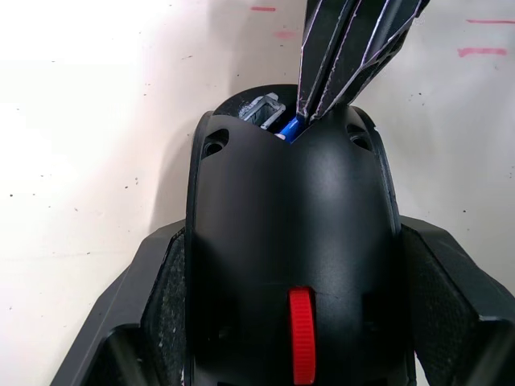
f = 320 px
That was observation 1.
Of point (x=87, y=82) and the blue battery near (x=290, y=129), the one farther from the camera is point (x=87, y=82).
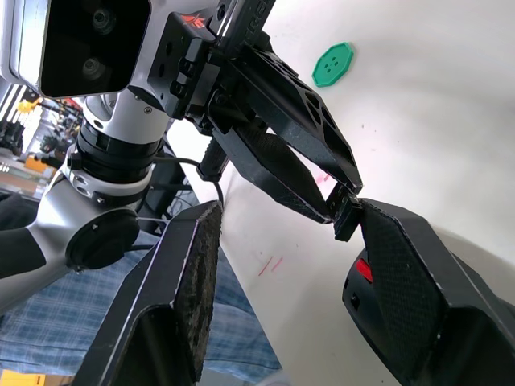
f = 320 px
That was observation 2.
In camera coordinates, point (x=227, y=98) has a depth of 13.1 centimetres.
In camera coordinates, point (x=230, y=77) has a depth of 12.3 centimetres.
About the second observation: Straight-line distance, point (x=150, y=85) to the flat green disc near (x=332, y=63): 22.6 centimetres.
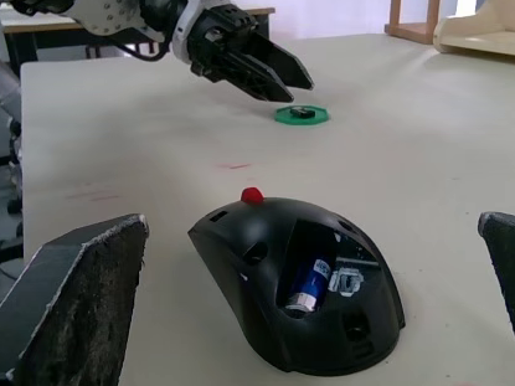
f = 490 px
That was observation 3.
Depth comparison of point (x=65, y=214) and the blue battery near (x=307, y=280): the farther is point (x=65, y=214).
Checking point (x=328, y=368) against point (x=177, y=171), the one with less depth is point (x=328, y=368).
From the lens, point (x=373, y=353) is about 16.6 centimetres away.
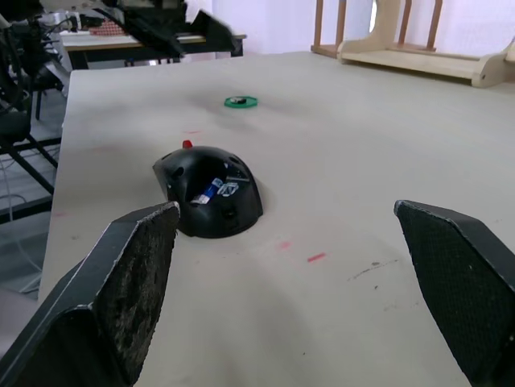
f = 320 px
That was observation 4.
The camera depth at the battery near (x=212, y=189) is 20.1 centimetres.
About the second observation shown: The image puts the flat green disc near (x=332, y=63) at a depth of 31.3 centimetres.
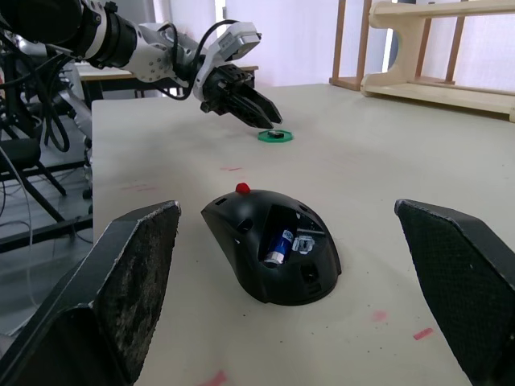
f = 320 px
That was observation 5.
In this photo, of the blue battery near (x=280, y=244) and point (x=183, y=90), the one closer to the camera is the blue battery near (x=280, y=244).
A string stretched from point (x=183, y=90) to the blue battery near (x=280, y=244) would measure 35.9 centimetres.
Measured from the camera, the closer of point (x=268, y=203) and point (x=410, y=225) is point (x=410, y=225).
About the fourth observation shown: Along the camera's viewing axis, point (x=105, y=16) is 31.3 centimetres out.
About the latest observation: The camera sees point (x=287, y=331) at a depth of 15.3 centimetres.
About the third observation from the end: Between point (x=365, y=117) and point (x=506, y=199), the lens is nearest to point (x=506, y=199).
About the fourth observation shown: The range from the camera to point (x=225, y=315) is 14.6 centimetres.
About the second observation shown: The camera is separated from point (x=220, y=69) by 12.4 centimetres.
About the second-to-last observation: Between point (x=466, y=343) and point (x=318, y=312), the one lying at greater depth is point (x=318, y=312).
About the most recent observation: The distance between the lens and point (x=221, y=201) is 22.4 centimetres.
